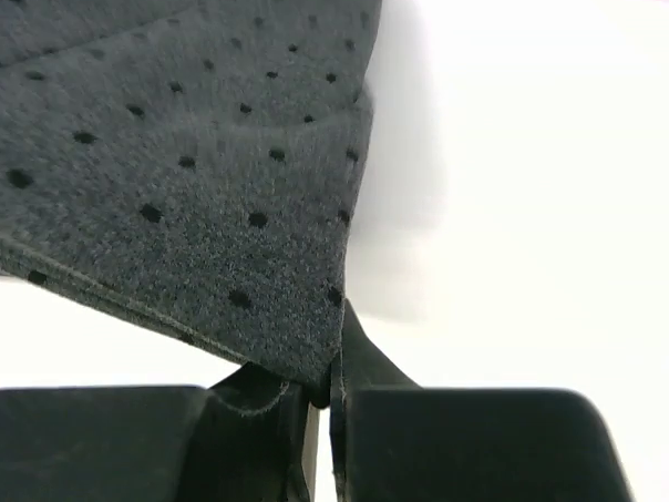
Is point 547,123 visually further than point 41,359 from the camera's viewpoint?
No

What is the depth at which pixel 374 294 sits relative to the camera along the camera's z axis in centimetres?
27.5

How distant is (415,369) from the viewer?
0.887 ft

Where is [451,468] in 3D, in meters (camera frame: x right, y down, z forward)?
(0.008, 0.015, 0.030)

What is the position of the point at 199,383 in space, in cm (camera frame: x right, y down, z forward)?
(-9.0, 8.9, 29.4)

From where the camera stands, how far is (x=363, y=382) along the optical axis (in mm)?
78

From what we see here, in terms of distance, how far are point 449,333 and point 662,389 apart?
125 millimetres

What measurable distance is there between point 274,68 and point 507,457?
240 mm

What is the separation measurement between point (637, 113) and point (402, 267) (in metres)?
0.163

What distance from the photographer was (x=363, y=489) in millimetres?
29

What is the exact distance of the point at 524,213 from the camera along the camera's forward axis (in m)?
0.259

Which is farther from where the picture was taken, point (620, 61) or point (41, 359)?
point (41, 359)

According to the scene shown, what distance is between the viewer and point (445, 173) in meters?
0.267

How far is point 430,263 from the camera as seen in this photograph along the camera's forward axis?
269 millimetres

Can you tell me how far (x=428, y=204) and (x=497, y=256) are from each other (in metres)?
0.052

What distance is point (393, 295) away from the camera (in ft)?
0.895

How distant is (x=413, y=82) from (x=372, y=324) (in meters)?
0.153

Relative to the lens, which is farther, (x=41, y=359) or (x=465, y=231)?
(x=41, y=359)

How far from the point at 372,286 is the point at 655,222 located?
168 mm

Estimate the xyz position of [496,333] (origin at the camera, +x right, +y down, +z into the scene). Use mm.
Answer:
(98, 50, 262)

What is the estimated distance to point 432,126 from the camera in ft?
0.881
